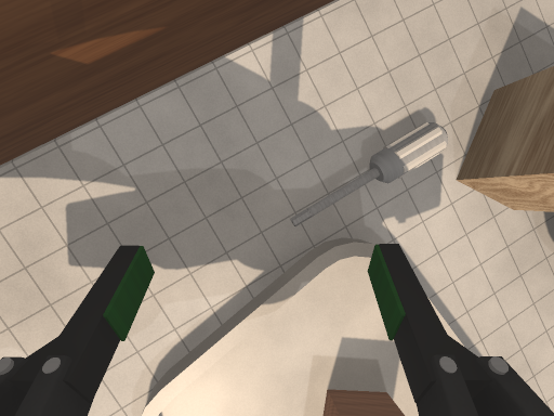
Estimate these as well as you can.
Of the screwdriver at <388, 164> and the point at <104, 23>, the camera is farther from the point at <104, 23>.
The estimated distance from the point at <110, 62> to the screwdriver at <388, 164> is 0.42 m.
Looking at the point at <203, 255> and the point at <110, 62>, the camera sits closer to the point at <203, 255>.
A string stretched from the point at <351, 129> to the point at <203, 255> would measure 0.11 m.
